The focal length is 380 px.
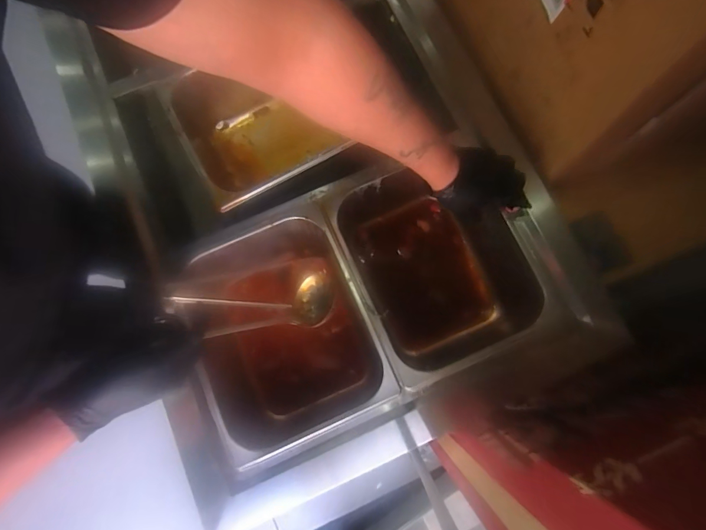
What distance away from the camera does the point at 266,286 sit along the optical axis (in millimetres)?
681

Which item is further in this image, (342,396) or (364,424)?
(342,396)

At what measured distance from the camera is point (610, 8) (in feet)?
1.262

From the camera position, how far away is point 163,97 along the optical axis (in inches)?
25.91

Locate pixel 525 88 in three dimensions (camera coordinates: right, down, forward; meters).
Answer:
(0.261, -0.267, 0.577)

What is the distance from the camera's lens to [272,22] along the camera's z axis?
0.913 ft

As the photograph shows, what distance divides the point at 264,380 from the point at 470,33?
0.710 m

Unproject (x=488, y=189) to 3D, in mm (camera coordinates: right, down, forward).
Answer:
(188, -105, 528)

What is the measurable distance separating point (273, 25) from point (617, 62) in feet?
1.180

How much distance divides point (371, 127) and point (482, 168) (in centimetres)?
21.0

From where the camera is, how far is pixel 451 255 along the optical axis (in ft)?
2.319

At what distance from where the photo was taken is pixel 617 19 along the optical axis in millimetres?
382

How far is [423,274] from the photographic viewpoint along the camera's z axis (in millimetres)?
706

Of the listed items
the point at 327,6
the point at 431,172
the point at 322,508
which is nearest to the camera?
the point at 327,6

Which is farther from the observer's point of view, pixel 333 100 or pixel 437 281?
pixel 437 281

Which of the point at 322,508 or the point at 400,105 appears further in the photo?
the point at 322,508

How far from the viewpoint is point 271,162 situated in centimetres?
77.4

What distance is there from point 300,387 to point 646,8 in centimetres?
66.9

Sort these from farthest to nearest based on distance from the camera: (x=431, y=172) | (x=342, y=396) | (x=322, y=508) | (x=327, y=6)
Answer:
(x=322, y=508) > (x=342, y=396) > (x=431, y=172) > (x=327, y=6)

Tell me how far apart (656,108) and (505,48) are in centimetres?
24.6

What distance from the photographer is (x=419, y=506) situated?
1120 millimetres

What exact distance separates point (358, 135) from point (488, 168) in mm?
222

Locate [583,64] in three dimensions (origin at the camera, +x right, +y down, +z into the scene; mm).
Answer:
(267, -233, 442)
